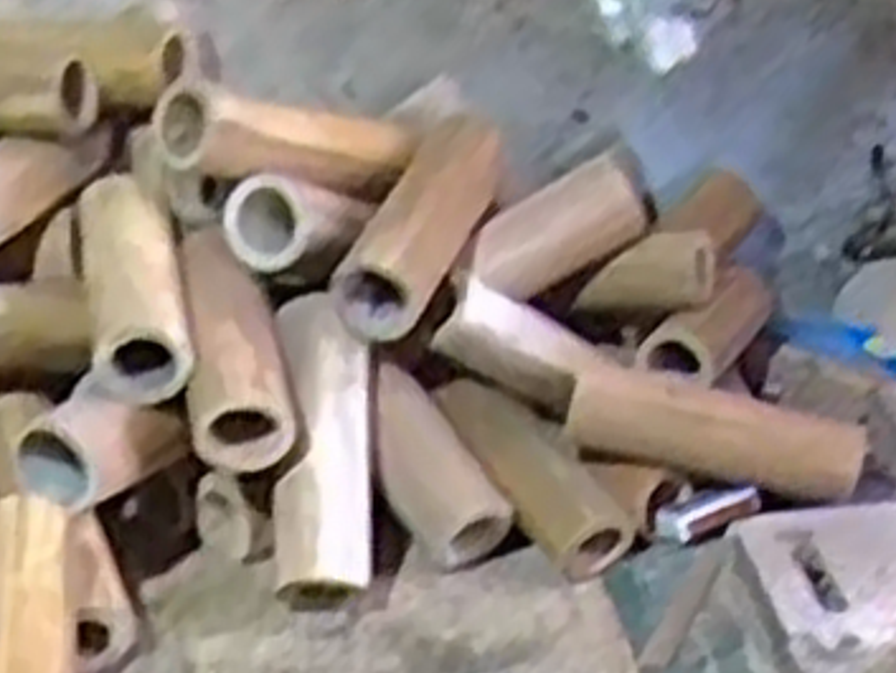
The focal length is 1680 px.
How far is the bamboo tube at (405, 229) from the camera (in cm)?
103.5
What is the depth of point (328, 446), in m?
0.95
